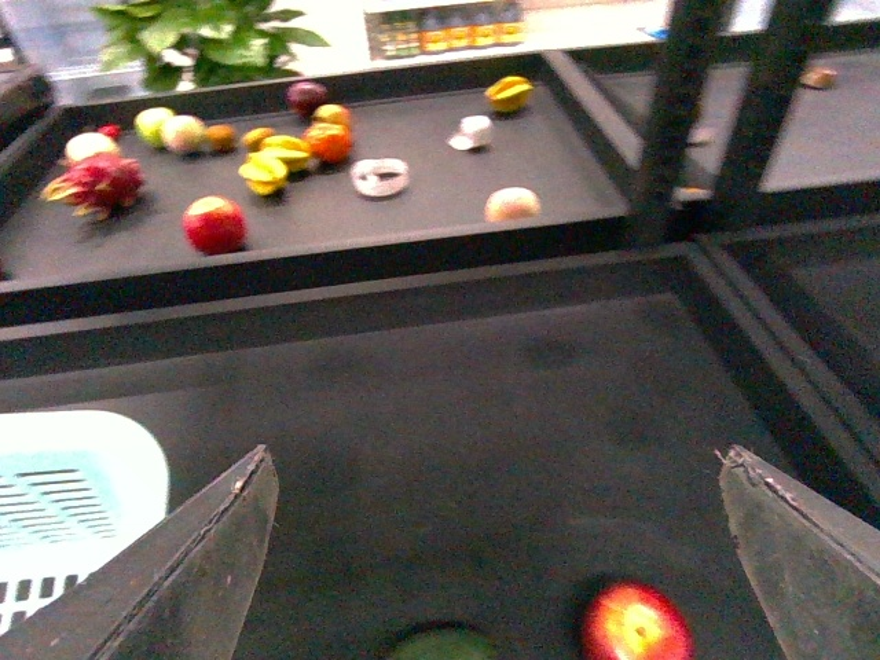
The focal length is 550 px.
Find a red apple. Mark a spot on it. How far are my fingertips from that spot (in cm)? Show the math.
Where the fingertips would meet: pixel (483, 459), depth ≈ 10.0 cm
Red apple: pixel (634, 626), depth ≈ 39.8 cm
Ahead = object depth − fingertip depth = 39.8 − 10.0 = 29.8 cm
Right of the fingertips ≈ 13.4 cm
Down from the fingertips ≈ 19.0 cm
Straight-line distance = √(ahead² + right² + down²) = √(29.8² + 13.4² + 19.0²) = 37.8 cm
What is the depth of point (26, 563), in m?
0.40
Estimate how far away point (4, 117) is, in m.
1.06
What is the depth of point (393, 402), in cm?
64.7
